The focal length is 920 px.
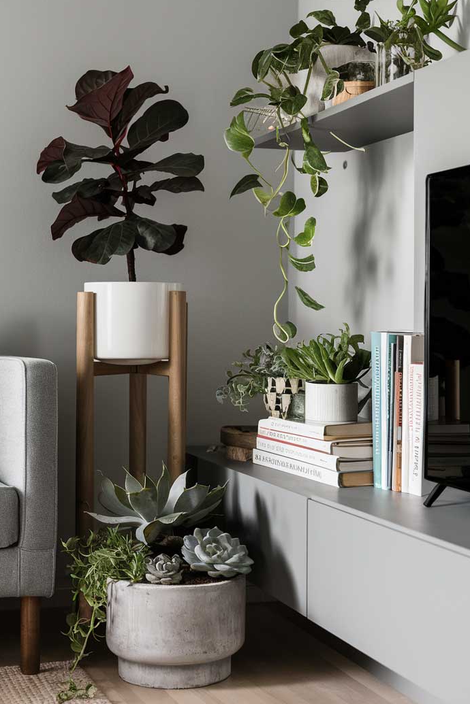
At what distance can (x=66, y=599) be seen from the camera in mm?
2811

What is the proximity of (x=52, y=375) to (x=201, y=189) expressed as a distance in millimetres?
753

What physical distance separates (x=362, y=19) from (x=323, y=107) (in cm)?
23

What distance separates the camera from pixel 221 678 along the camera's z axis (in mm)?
2141

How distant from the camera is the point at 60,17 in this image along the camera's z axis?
283 cm

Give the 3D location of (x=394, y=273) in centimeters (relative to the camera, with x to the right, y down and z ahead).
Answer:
(41, -20, 239)

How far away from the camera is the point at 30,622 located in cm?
217

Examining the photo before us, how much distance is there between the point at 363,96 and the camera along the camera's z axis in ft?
6.69

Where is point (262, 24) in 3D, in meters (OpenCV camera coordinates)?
(0.09, -1.07, 3.03)

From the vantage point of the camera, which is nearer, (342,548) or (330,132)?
(342,548)

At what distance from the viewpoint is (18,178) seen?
9.18 feet

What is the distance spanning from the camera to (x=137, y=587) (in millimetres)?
2068

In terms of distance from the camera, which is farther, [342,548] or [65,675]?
[65,675]

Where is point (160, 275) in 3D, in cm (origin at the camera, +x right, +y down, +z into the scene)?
(-24, -24, 294)

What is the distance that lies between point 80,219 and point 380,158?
0.84 metres

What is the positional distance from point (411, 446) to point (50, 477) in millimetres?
826

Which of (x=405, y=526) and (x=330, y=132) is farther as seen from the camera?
(x=330, y=132)

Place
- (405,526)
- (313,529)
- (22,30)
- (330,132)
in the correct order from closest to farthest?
1. (405,526)
2. (313,529)
3. (330,132)
4. (22,30)

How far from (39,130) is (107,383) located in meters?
0.80

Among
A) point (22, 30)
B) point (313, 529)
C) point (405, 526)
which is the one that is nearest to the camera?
point (405, 526)

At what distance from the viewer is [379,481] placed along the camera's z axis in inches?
79.3

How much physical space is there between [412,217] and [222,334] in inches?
36.0

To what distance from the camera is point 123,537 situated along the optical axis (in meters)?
2.22
